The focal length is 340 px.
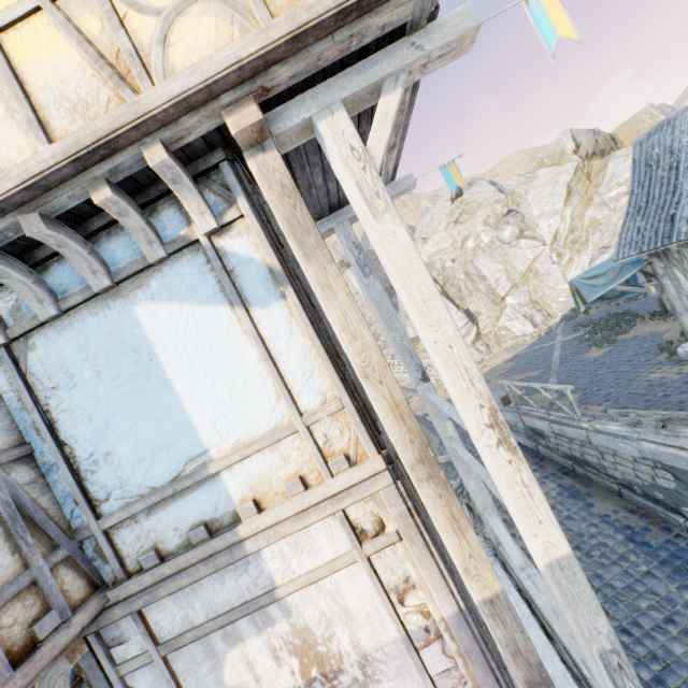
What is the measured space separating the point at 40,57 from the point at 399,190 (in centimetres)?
422

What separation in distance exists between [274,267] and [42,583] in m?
2.99

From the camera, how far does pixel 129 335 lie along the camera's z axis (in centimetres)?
293

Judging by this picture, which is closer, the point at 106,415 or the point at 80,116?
the point at 80,116

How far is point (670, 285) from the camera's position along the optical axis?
9.77 metres

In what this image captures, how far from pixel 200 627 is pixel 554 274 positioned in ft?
109

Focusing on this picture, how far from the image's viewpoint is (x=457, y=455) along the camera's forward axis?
17.8 ft

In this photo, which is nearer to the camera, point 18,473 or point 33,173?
point 33,173

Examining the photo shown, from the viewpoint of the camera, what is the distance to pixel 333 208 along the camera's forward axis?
526 cm

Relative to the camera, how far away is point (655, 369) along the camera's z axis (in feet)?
33.9

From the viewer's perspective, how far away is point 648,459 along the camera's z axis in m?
7.56

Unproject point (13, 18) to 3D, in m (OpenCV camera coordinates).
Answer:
(-2.18, -2.14, 2.27)

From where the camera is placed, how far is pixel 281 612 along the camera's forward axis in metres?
2.96

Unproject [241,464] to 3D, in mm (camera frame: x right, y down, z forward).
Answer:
(-874, 1030, 2930)

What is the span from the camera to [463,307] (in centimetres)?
3691

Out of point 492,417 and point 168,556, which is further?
point 168,556

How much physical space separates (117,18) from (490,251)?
3587 cm

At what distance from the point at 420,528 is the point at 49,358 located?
3.47 meters

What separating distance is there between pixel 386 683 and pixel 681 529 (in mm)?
8657

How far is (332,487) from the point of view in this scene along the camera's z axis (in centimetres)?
286

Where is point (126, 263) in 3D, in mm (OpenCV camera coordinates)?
(-1844, -678, 2914)
